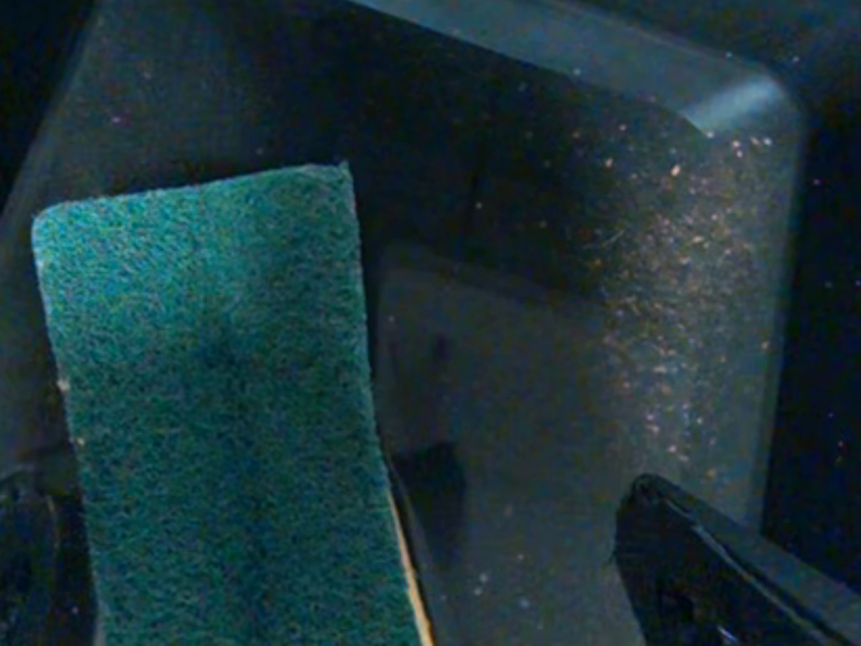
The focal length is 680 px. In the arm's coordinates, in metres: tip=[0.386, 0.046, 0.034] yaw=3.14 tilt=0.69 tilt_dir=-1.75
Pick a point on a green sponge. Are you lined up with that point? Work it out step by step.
Green sponge: at (218, 414)
Spot straight below the gripper: (310, 491)
Gap right in the image ≈ -0.018 m
Gap up in the image ≈ 0.014 m
Image right, in the arm's axes = (cos(yaw), sin(yaw)) = (cos(3.14), sin(3.14)) = (-1.000, 0.002)
Image up, in the arm's axes = (-sin(yaw), cos(yaw)) = (-0.002, -1.000)
Move = gap right × image right + gap up × image up = -0.018 × (-1.000, 0.002) + 0.014 × (-0.002, -1.000) = (0.018, -0.014) m
Goal = tip + move = (0.386, 0.046) + (0.018, -0.014) = (0.404, 0.032) m
Distance to move = √(0.018² + (-0.014)²) = 0.023 m
Lined up (within 0.02 m)? 0.023 ≥ 0.02, so no
